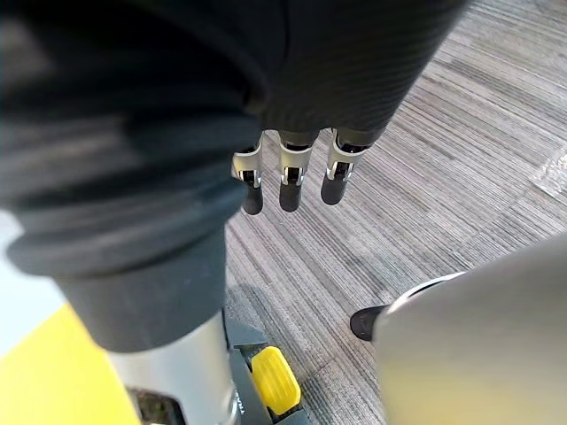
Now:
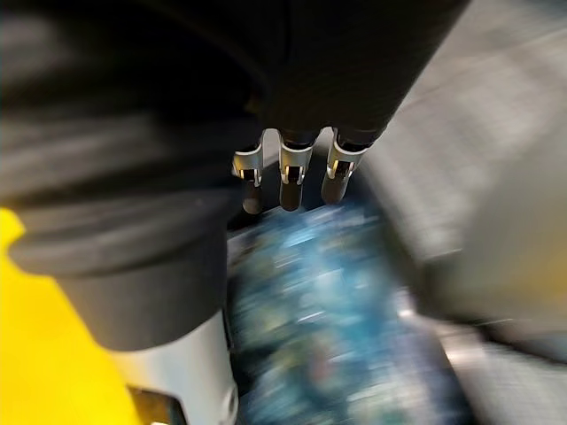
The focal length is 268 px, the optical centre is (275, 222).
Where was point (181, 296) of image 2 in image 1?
on the gripper
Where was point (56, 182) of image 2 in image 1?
on the gripper
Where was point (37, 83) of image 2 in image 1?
on the gripper
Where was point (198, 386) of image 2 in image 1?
on the gripper
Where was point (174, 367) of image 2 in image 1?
on the gripper
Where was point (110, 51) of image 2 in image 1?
on the gripper
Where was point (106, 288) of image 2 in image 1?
on the gripper
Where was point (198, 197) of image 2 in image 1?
on the gripper
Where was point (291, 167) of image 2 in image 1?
on the gripper
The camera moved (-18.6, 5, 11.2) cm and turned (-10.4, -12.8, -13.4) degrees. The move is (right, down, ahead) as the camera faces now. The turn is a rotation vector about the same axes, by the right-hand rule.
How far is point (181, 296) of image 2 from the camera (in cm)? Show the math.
Same point in image 1: it moves with the camera, so can't triangulate
Depth by eye ≈ 6.3 cm
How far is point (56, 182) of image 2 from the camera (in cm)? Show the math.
Same point in image 1: it moves with the camera, so can't triangulate
Depth by eye ≈ 4.5 cm
